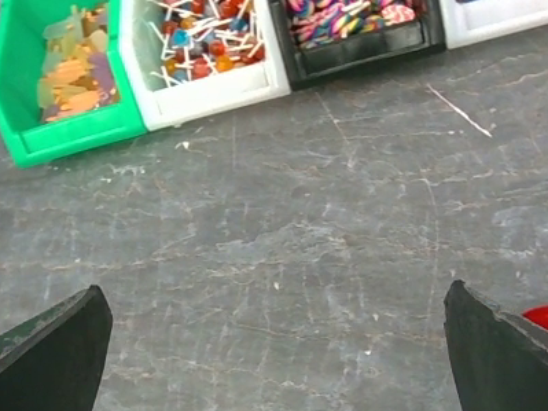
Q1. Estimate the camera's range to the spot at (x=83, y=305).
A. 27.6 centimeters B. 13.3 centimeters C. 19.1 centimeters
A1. B.

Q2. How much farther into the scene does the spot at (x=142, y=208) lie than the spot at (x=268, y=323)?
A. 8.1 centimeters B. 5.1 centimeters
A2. A.

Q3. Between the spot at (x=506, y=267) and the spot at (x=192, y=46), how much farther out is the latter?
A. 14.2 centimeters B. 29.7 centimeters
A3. A.

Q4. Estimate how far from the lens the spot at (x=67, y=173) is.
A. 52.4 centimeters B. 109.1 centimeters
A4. A.

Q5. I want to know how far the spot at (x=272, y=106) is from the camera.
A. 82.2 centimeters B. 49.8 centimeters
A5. B.

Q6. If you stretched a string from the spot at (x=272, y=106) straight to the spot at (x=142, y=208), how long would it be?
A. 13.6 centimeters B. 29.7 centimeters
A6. A.

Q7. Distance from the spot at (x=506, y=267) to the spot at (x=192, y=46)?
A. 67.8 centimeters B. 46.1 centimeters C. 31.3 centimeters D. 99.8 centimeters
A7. C.

